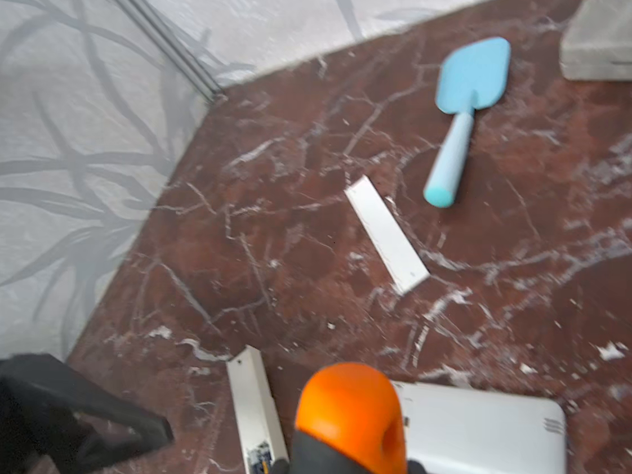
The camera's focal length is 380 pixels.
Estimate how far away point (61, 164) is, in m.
0.657
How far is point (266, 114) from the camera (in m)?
0.635
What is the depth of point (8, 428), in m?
0.181
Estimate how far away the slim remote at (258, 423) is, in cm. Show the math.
True size: about 3.8 cm
Opposite edges: (237, 427), (279, 420)
Size in the image = sqrt((279 - 237)^2 + (427 - 420)^2) = 43 px
Distance from the camera = focal length * true size / size in the image = 380 * 3.8 / 43 = 33.6 cm
